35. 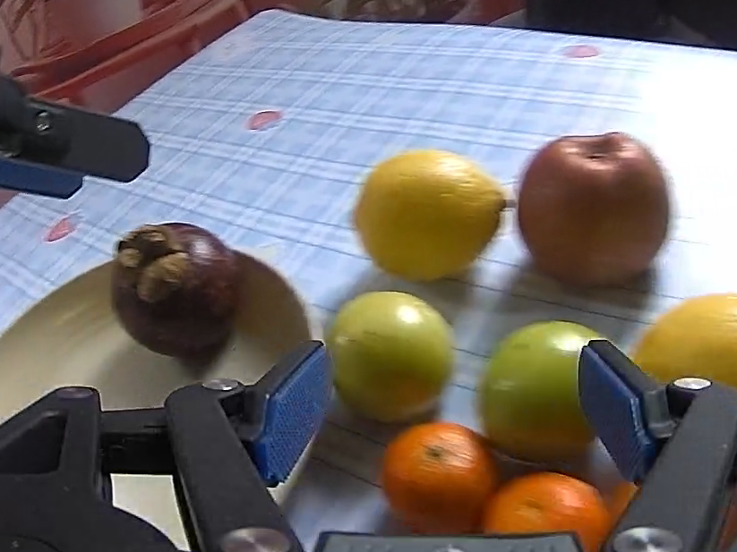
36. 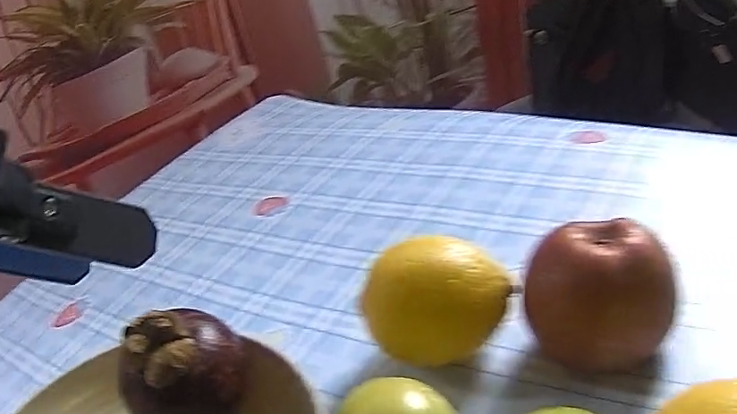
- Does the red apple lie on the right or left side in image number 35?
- right
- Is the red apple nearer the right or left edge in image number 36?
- right
